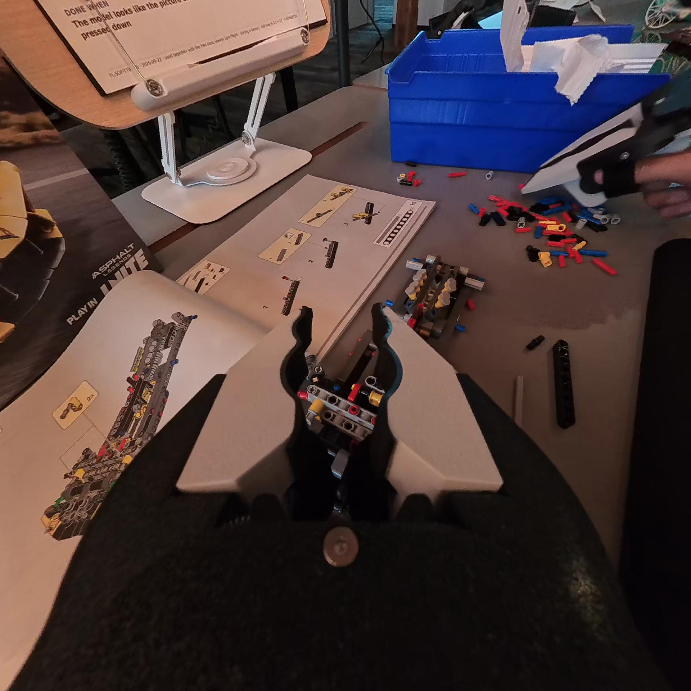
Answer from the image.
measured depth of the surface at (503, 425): 7.8 centimeters.
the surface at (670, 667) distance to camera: 12.2 centimeters.
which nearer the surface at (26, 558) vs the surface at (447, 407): The surface at (447, 407).
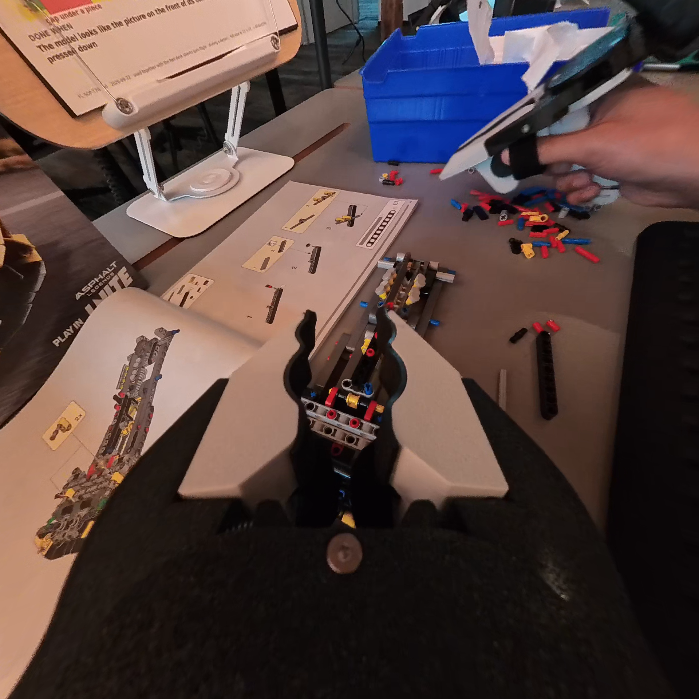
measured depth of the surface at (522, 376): 21.8 centimeters.
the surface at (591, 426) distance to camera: 19.3 centimeters.
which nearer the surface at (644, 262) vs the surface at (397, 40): The surface at (644, 262).
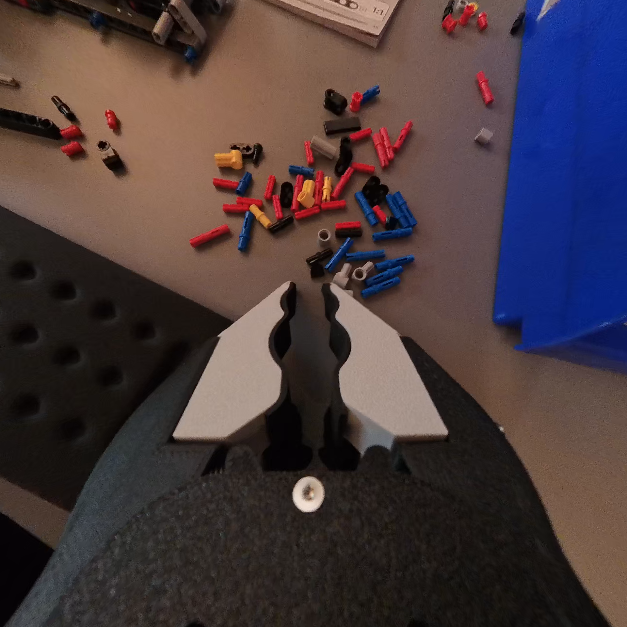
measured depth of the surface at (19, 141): 16.0 centimeters.
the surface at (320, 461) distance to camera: 13.9 centimeters.
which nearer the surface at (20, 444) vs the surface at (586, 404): The surface at (20, 444).
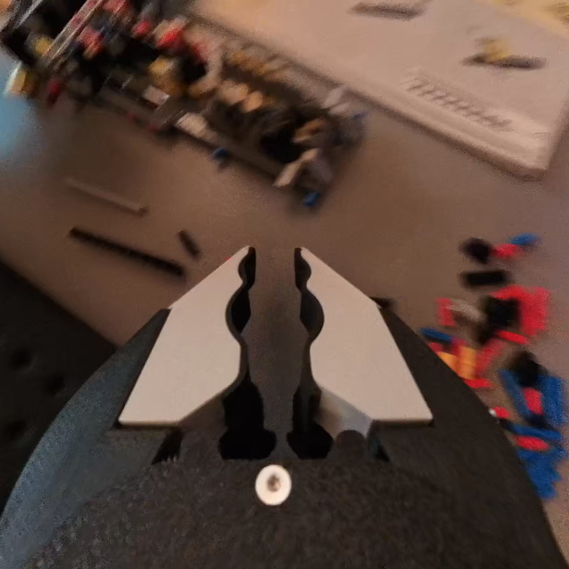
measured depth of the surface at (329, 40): 20.1 centimeters.
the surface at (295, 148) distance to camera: 17.4 centimeters.
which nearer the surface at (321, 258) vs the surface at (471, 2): The surface at (321, 258).
